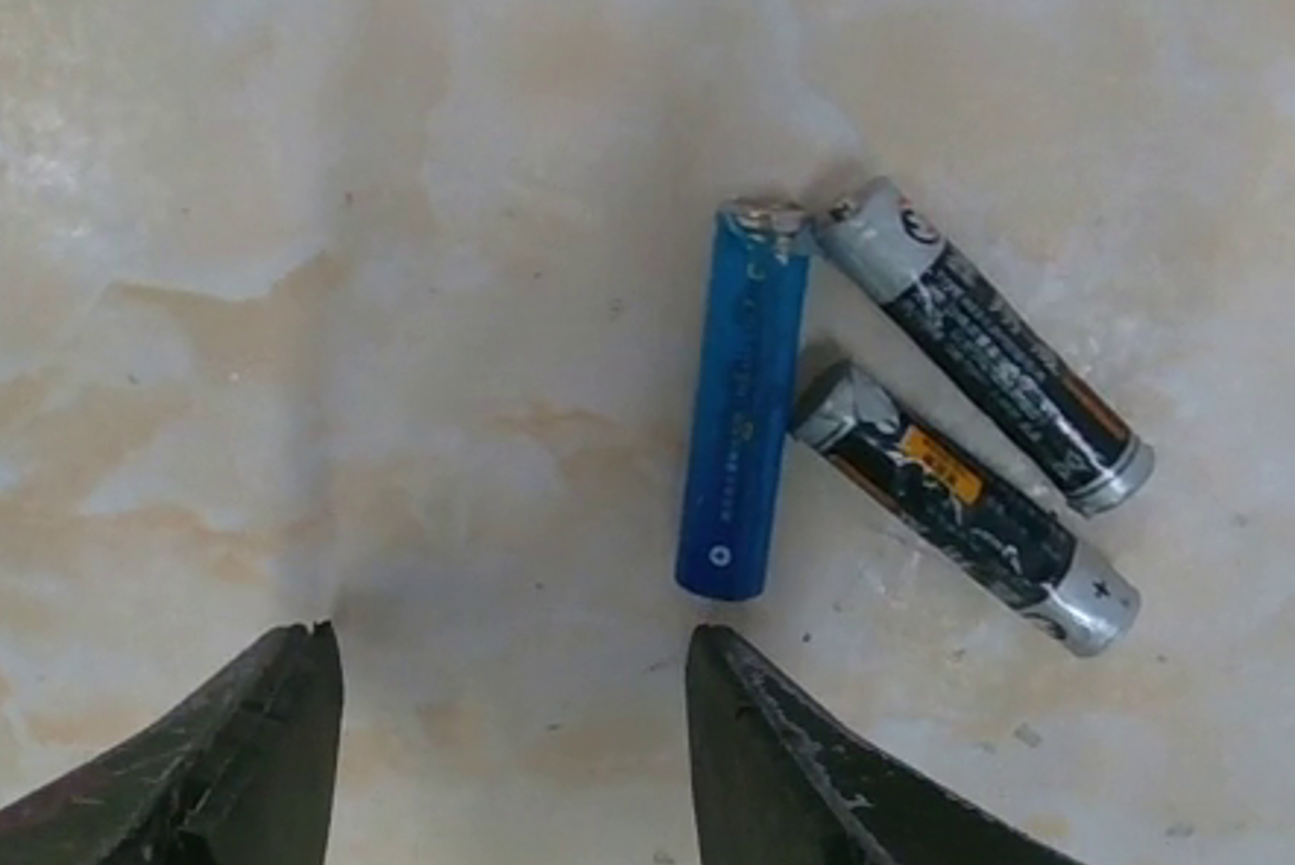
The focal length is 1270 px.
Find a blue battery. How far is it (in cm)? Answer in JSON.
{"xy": [766, 230], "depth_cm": 13.0}
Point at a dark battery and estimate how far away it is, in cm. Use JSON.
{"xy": [886, 244], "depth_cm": 12.8}
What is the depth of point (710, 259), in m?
0.138
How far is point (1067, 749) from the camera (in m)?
0.150
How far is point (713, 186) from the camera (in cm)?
13.6
